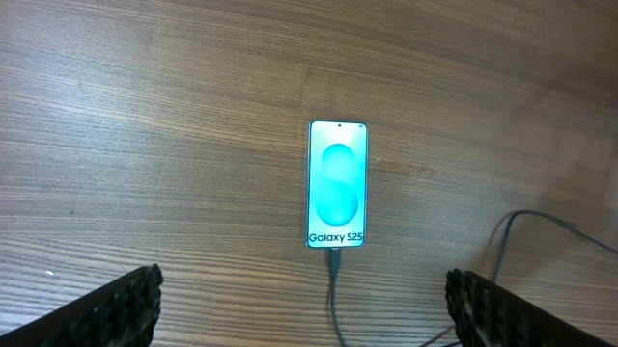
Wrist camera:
Q1. Find the true width of the phone.
A1. It measures about 0.070 m.

Q2. How long is the phone, as best you can tell?
A2. 0.144 m.

Q3. How far away from the viewer does the phone sit?
A3. 0.357 m from the camera.

